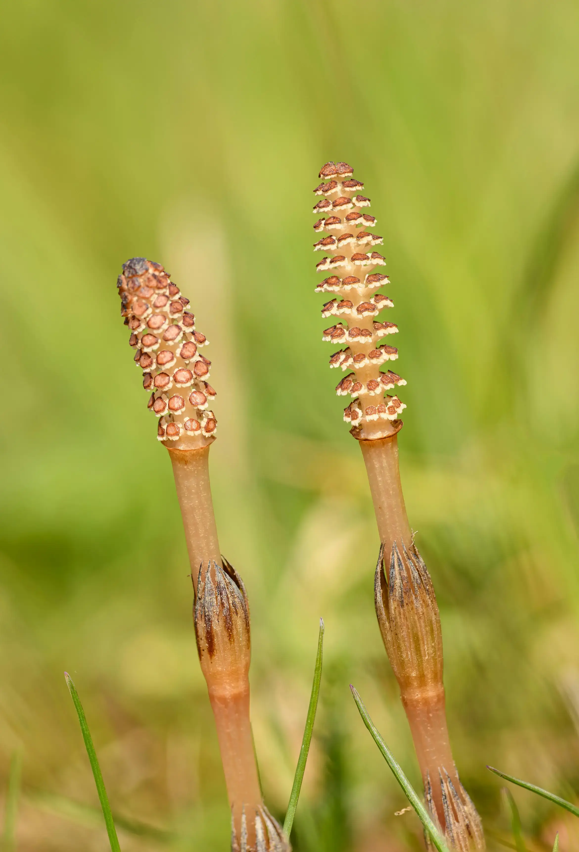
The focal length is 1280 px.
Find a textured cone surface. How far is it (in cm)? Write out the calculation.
Pixel: (357, 303)
Edge pixels: (334, 163), (377, 436)
Size in the image = √((377 − 334)² + (436 − 163)²) = 276 px
True size ≈ 3.0 cm
Depth = focal length × true size / size in the image = 1280 × 3.0 / 276 = 13.9 cm
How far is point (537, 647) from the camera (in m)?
0.186
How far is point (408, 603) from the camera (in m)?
0.143
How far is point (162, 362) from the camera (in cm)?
13.4
